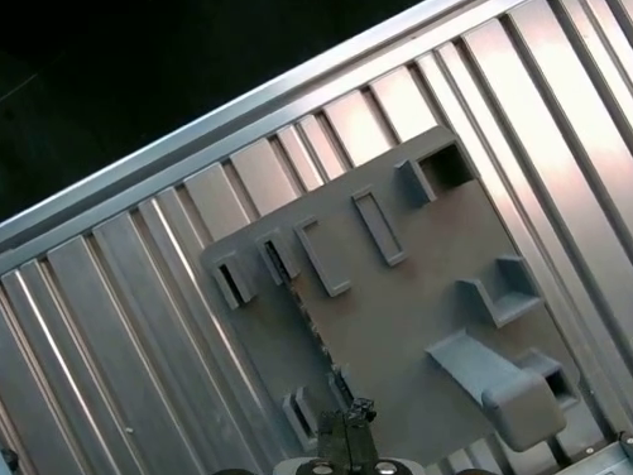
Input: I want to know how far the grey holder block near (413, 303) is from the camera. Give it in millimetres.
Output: 369 millimetres.
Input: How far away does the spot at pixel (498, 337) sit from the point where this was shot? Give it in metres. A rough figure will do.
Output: 0.37 metres.
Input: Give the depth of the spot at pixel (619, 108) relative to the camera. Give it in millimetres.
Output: 374 millimetres.
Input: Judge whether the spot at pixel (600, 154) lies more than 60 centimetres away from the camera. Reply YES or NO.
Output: NO.
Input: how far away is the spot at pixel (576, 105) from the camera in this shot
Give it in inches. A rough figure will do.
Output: 15 inches.
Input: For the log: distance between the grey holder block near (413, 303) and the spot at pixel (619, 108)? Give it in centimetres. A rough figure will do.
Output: 21 centimetres.
